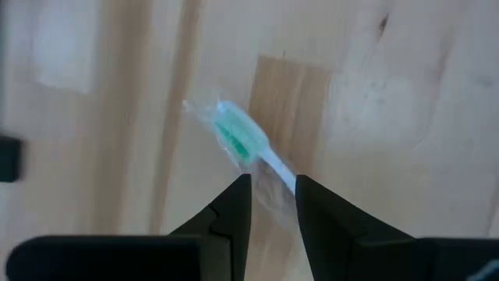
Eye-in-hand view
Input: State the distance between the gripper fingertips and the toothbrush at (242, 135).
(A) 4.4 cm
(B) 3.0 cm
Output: (B)
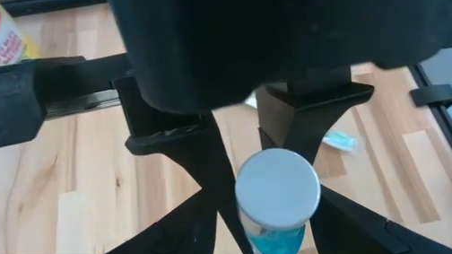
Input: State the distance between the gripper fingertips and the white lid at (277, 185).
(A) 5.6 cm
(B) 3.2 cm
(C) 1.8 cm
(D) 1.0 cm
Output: (B)
